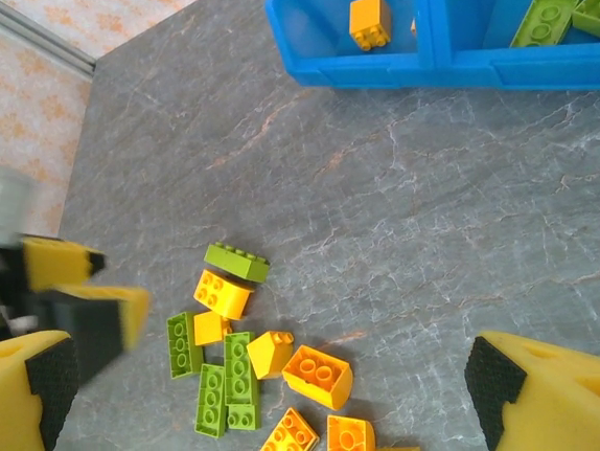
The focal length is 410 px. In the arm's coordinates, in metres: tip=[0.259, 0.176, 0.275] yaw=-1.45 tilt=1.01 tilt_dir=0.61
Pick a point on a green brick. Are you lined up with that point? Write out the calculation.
Green brick: at (185, 354)
Spot straight below the gripper: (494, 359)
Gap right in the image ~ -0.293 m
Gap up in the image ~ 0.007 m
Image right, in the arm's axes = (cos(yaw), sin(yaw)) = (cos(-1.45), sin(-1.45)) = (0.121, -0.993)
Image up, in the arm's axes = (-sin(yaw), cos(yaw)) = (0.993, 0.121)
Move = gap right * image right + gap up * image up = -0.293 * (0.121, -0.993) + 0.007 * (0.993, 0.121) = (-0.029, 0.292) m
Goal = tip + move = (0.259, 0.176) + (-0.029, 0.292) = (0.230, 0.468) m
Distance to move = sqrt((-0.029)**2 + 0.292**2) = 0.293 m
Lined up (within 0.02 m)? 0.293 >= 0.02, so no
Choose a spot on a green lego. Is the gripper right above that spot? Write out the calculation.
Green lego: at (548, 19)
Spot straight below the gripper: (494, 359)
Gap right in the image ~ 0.088 m
Gap up in the image ~ 0.245 m
Image right, in the arm's axes = (cos(yaw), sin(yaw)) = (cos(-1.45), sin(-1.45)) = (0.121, -0.993)
Image up, in the arm's axes = (-sin(yaw), cos(yaw)) = (0.993, 0.121)
Move = gap right * image right + gap up * image up = 0.088 * (0.121, -0.993) + 0.245 * (0.993, 0.121) = (0.254, -0.058) m
Goal = tip + move = (0.259, 0.176) + (0.254, -0.058) = (0.513, 0.118) m
Distance to move = sqrt(0.254**2 + (-0.058)**2) = 0.261 m
Lined up (within 0.02 m)? 0.261 >= 0.02, so no
